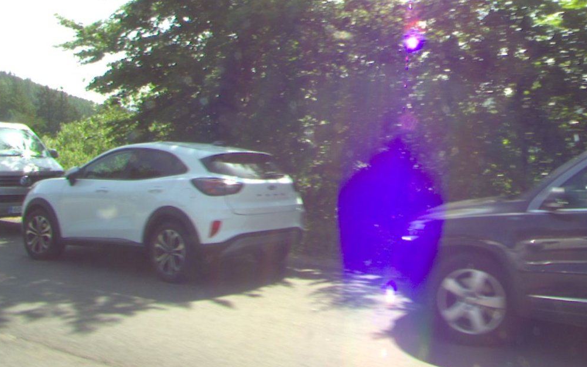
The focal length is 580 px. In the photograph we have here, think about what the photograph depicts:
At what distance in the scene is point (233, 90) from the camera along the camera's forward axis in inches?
428

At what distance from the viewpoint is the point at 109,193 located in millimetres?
7511

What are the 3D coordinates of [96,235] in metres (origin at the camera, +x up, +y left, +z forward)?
(-0.58, 2.34, 7.65)

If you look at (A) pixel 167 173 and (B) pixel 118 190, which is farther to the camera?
(B) pixel 118 190

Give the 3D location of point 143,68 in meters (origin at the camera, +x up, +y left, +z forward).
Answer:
(2.17, 2.86, 11.70)

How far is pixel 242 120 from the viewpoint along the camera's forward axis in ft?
40.4

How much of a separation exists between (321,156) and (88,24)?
6733 millimetres

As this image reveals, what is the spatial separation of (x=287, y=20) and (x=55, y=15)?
6029 millimetres

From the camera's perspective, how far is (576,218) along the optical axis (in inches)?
148

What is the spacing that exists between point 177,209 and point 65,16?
8.18 m

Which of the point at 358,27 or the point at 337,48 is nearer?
the point at 337,48

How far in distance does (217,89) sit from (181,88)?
22.6 inches

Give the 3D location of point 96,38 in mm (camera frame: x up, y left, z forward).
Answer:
(3060, 4223, 13294)

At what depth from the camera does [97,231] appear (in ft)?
25.0

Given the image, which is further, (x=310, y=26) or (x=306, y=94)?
(x=306, y=94)

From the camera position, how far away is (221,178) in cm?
659

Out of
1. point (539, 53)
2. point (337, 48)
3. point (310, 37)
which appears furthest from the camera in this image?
point (310, 37)

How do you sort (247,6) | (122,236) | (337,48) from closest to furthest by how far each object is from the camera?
(122,236)
(337,48)
(247,6)

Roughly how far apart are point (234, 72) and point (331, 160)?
296cm

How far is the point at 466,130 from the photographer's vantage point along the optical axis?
7297 millimetres

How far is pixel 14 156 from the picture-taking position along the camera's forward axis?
11.5 meters

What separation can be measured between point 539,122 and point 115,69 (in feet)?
32.9

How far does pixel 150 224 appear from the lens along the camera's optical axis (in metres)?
6.96
